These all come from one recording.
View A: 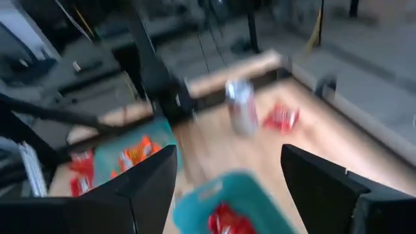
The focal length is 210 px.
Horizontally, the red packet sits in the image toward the right.
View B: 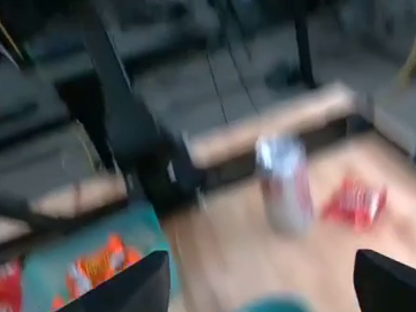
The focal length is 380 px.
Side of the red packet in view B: right.
